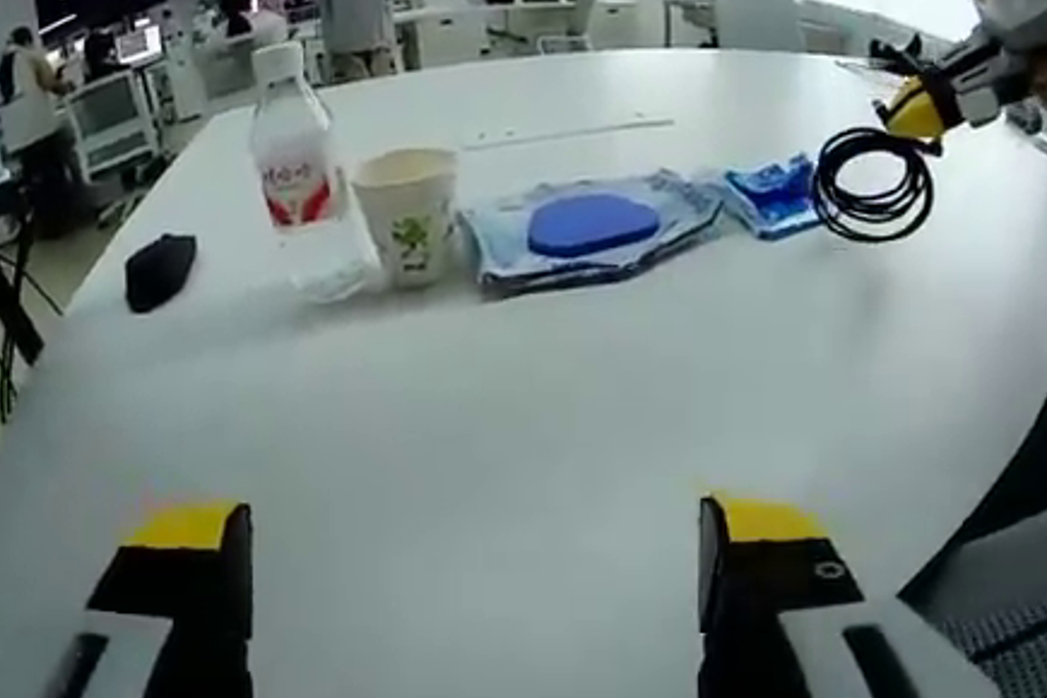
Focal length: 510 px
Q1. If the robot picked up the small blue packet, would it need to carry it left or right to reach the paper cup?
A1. Left.

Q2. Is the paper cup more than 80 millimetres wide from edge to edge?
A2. No.

